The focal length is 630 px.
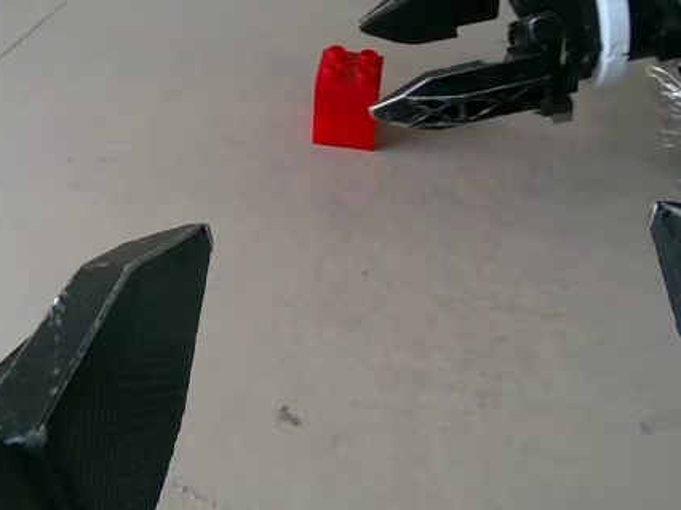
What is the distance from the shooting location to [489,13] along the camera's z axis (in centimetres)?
30.5

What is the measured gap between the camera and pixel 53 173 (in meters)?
0.294

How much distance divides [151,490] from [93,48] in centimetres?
34.6

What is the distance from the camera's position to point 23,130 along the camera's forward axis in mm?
314

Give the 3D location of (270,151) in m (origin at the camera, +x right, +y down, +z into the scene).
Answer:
(-0.034, -0.051, 0.311)

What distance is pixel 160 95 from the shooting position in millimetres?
338

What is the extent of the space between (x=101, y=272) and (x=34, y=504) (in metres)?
0.026

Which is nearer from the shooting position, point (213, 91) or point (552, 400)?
point (552, 400)

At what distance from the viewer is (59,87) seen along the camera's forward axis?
34.0cm

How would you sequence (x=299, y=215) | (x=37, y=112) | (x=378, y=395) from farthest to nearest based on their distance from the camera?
(x=37, y=112), (x=299, y=215), (x=378, y=395)

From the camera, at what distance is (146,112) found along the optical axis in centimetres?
32.8

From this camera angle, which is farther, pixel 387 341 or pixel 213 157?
pixel 213 157

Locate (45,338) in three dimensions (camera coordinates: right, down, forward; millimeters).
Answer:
(-31, 9, 69)

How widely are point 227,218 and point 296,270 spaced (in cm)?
4.3

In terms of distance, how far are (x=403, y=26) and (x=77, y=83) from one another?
0.588 ft

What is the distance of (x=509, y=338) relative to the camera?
24.2 cm

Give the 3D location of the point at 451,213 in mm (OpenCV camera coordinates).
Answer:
(51, -19, 286)

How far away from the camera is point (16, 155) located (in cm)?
30.1

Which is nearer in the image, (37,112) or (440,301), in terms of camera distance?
(440,301)

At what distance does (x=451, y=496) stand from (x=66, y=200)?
202 millimetres

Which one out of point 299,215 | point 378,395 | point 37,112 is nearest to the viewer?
point 378,395

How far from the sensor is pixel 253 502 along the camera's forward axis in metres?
0.199

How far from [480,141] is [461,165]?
2.3 centimetres
